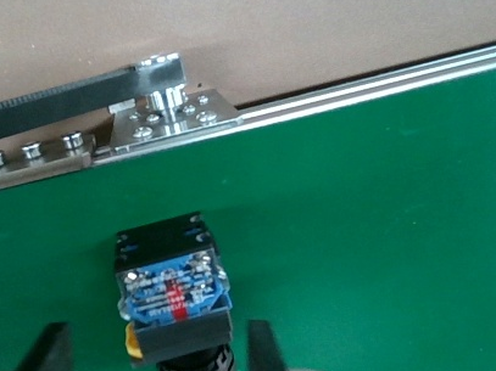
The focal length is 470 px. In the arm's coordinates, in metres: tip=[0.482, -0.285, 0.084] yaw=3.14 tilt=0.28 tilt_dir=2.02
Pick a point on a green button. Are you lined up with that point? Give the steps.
Green button: at (177, 326)
Spot straight below the gripper: (159, 344)
Gap right in the image ≈ 0.006 m
Gap up in the image ≈ 0.012 m
Image right, in the arm's axes = (cos(yaw), sin(yaw)) = (cos(3.14), sin(3.14)) = (-1.000, 0.002)
Image up, in the arm's axes = (-sin(yaw), cos(yaw)) = (-0.002, -1.000)
Move = gap right × image right + gap up × image up = 0.006 × (-1.000, 0.002) + 0.012 × (-0.002, -1.000) = (-0.006, -0.012) m
Goal = tip + move = (0.482, -0.285) + (-0.006, -0.012) = (0.476, -0.297) m
Length of the move = √((-0.006)² + (-0.012)²) = 0.013 m
Lined up (within 0.02 m)? 0.013 < 0.02, so yes
